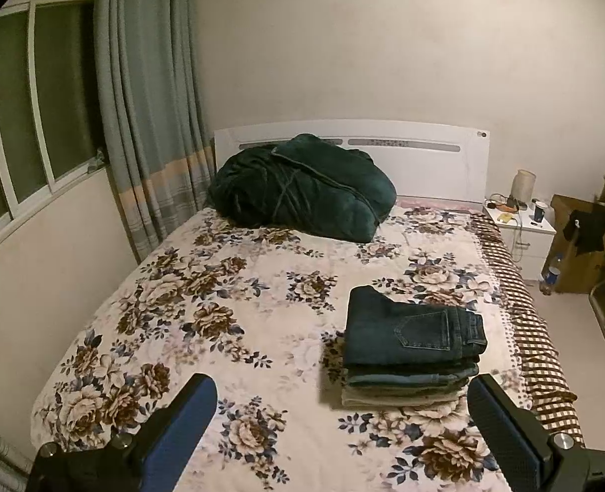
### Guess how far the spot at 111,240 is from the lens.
Around 143.4 cm.

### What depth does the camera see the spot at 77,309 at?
Roughly 119.6 cm from the viewpoint.

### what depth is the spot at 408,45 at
The spot at 408,45 sits about 141.9 cm away.

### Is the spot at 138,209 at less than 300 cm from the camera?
Yes.

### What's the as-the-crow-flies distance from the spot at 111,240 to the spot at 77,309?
roughly 41.7 cm

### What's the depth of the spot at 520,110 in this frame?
I'd estimate 138.6 cm.

